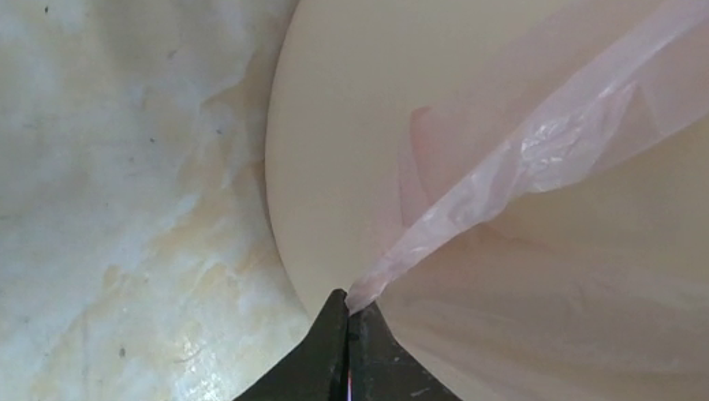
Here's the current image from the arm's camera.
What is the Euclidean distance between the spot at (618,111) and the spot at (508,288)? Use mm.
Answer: The distance is about 57 millimetres.
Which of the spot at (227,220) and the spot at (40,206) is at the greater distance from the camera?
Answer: the spot at (227,220)
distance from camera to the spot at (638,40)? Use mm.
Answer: The camera is 141 millimetres from the spot at (638,40).
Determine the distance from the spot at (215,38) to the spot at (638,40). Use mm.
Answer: That's roughly 115 millimetres.
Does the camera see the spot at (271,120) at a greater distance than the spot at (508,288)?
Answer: Yes.
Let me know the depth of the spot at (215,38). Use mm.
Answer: I'd say 177 millimetres.
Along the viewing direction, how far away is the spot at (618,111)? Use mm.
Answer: 145 millimetres, roughly.
